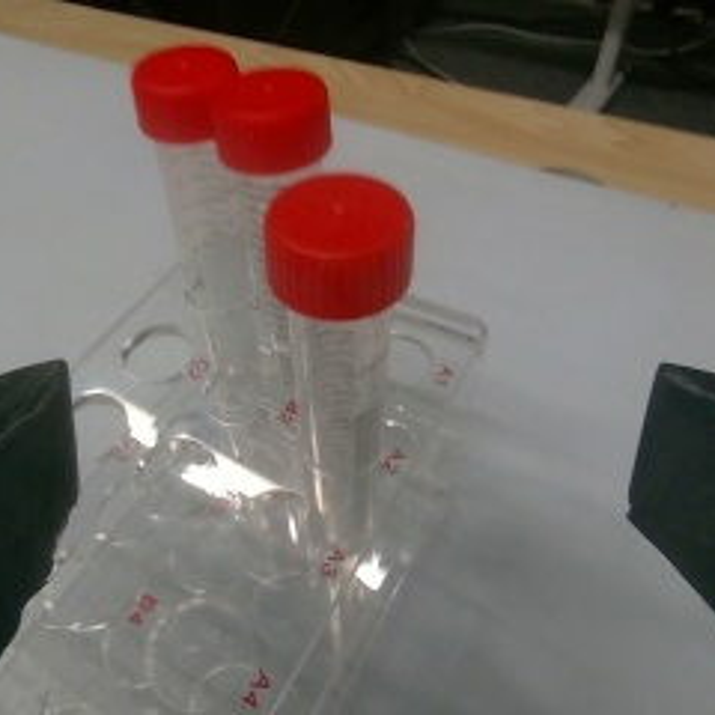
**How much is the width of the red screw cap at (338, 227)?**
0.8 in.

